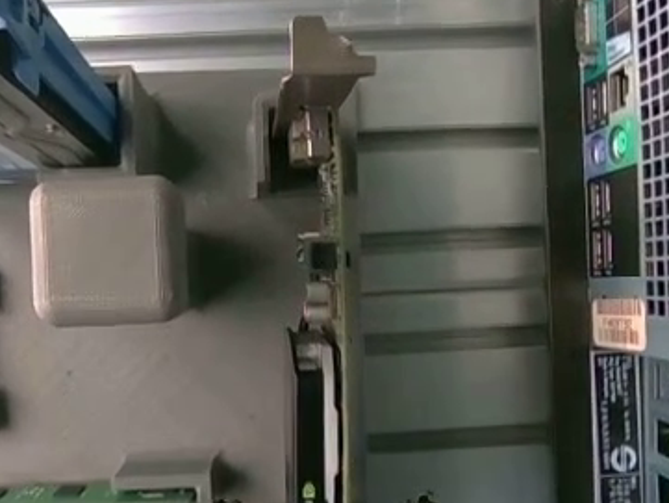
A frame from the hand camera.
**Question:** What's the distance from my viewpoint to the silver bracket seen at <312, 99>? Round it.
**Answer:** Approx. 19 cm

**Question:** If I'm looking through this camera, how far away is the spot at <369, 251>? Round it.
**Answer:** Approx. 29 cm

**Question:** Camera-to-gpu seen at <315, 418> range? Round it.
**Answer:** Approx. 20 cm

**Question:** Let me know the depth of the spot at <416, 440>. Round it.
**Answer:** Approx. 29 cm

**Question:** Estimate the distance that separates the spot at <88, 463> and the silver bracket seen at <312, 99>. Round it.
**Answer:** Approx. 17 cm

